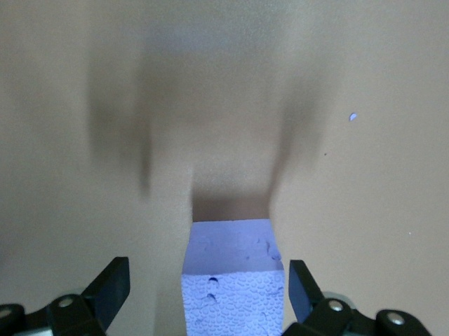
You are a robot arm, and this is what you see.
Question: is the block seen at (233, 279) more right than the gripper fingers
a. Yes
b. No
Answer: a.

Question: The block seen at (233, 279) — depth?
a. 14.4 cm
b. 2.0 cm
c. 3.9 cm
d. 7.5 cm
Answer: a.

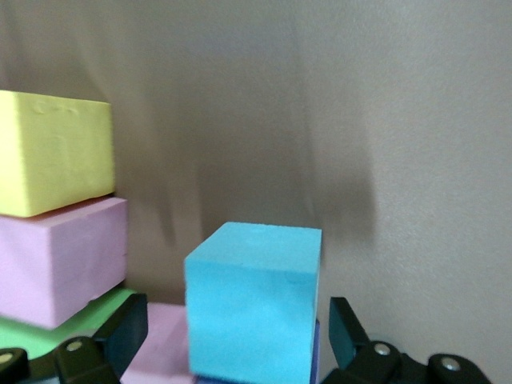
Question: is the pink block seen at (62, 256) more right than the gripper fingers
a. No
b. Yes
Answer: a.

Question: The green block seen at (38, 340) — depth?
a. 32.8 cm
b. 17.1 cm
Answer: b.

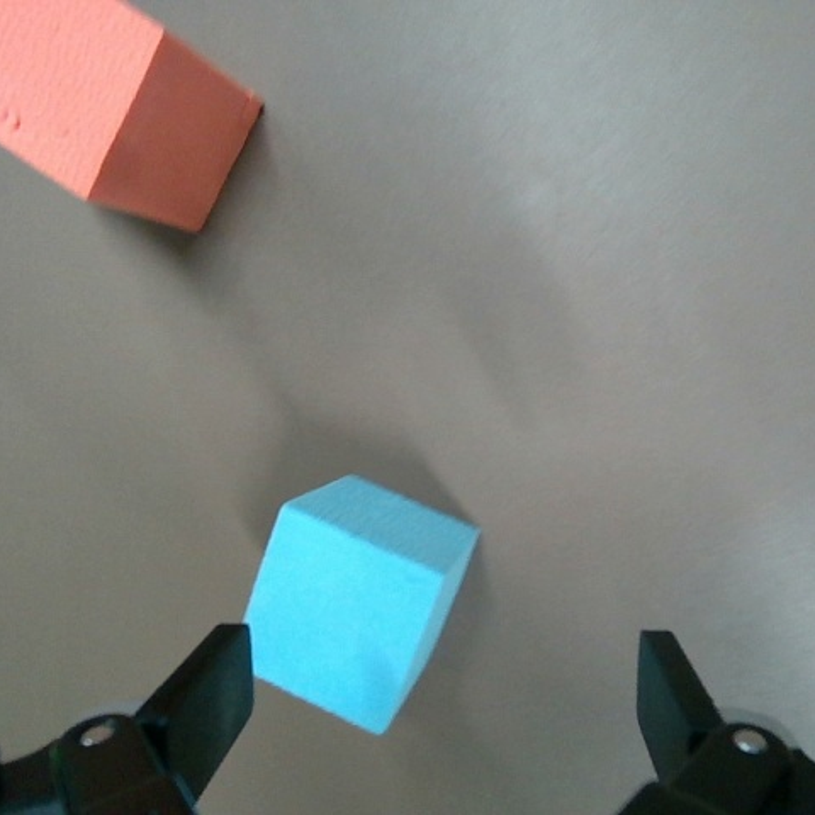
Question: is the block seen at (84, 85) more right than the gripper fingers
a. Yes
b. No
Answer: b.

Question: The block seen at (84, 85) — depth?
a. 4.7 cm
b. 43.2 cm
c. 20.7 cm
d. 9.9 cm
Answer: c.

